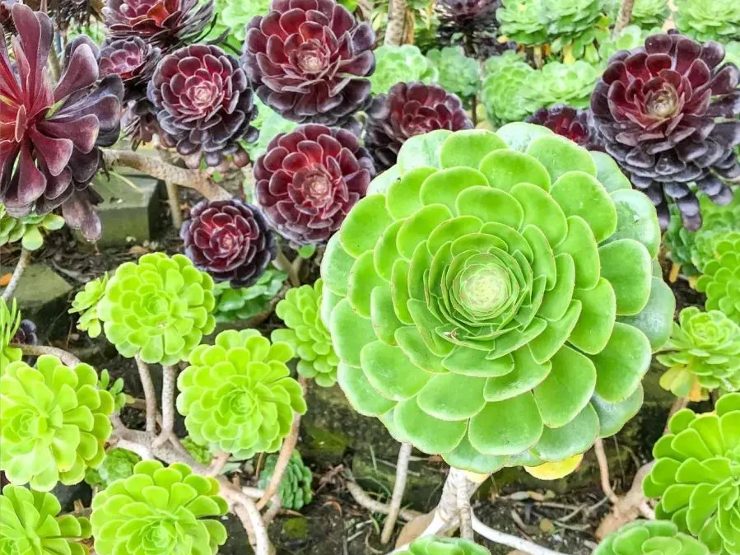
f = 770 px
Query: How wide should I open the fingers to get around the pale branch at (166, 172) (millimetres)?
Result: 20 mm
Query: Depth reading at the pale branch at (166, 172) (millimetres)?
Result: 872 mm
Query: Tell me the distance from the viewpoint to the dark purple succulent rosette at (673, 121). Use millimetres.
Result: 712 mm
Query: Determine the distance from the dark purple succulent rosette at (673, 121) to the pale branch at (166, 172). Use millimetres.
Result: 544 mm
